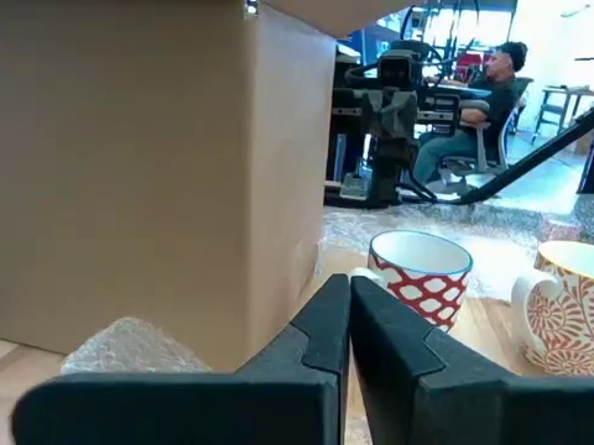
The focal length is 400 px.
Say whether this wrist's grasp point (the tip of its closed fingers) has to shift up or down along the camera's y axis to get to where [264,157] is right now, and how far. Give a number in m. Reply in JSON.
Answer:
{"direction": "up", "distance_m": 0.060}

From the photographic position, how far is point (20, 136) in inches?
9.79

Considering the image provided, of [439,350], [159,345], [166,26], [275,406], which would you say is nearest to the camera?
[275,406]

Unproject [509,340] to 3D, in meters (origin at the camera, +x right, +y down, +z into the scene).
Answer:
(0.205, 0.114, 0.374)

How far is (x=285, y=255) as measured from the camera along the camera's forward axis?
0.330 meters

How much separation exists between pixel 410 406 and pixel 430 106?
21.45 inches

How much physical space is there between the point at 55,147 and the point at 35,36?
6.1cm

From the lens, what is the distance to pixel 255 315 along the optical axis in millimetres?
271

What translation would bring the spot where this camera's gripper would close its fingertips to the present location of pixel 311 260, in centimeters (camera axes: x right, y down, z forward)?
(0.1, 2.2, 34.0)

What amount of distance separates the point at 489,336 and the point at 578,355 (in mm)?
77

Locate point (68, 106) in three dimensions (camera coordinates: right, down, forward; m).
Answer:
(-0.130, -0.066, 0.234)

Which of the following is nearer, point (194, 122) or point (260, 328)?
point (194, 122)

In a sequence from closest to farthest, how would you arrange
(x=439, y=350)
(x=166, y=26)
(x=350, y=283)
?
(x=439, y=350), (x=350, y=283), (x=166, y=26)

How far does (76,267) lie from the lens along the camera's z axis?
10.90 inches

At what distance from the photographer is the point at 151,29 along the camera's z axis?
8.25 inches

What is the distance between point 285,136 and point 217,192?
2.98 inches

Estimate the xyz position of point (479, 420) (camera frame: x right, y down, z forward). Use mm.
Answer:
(19, 20, 39)

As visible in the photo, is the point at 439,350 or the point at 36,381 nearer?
the point at 439,350

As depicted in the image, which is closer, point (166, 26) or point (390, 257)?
point (166, 26)

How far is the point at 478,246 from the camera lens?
579 mm

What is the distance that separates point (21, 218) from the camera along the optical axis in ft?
0.893

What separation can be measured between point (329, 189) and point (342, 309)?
0.681 meters

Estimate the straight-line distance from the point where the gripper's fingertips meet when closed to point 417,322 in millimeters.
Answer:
34

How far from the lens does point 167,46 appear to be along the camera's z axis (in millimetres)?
211

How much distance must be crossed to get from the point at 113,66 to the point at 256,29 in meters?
0.080

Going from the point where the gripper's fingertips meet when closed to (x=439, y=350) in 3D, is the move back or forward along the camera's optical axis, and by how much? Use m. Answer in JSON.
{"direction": "back", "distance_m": 0.044}

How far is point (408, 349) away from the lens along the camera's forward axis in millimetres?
65
